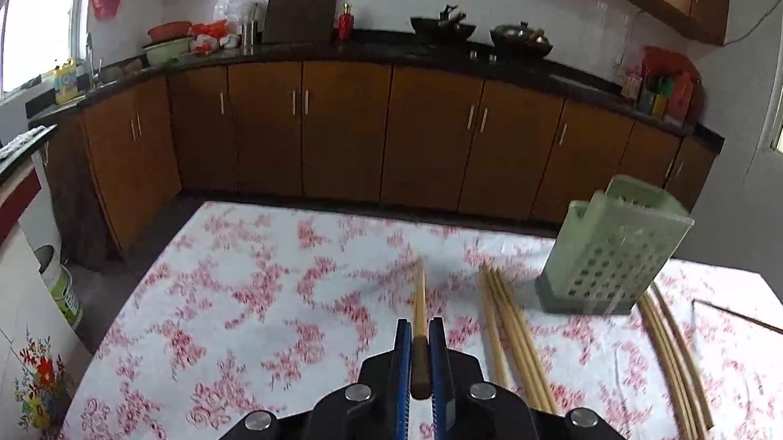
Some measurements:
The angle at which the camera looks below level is 34°.
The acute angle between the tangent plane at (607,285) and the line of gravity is 1°.
